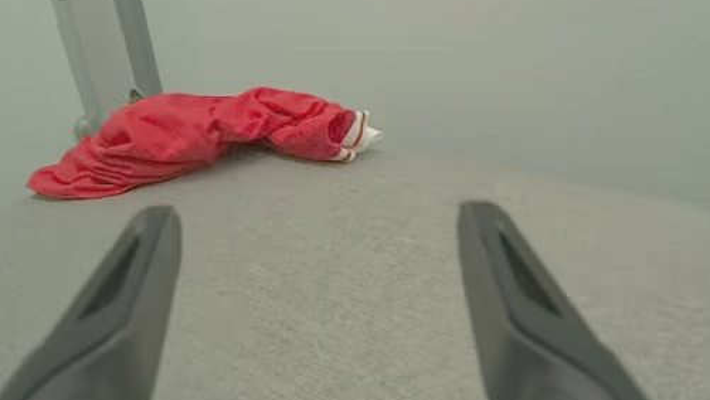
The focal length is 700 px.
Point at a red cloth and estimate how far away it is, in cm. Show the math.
Location: (165, 134)
Opposite edges: (64, 156), (354, 110)
Size in the image = sqrt((354 - 64)^2 + (156 - 110)^2) = 294 px
True size ≈ 24.3 cm
Depth = focal length * true size / size in the image = 700 * 24.3 / 294 = 57.9 cm
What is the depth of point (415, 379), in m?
0.310
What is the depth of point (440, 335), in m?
0.334
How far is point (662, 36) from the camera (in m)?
0.655
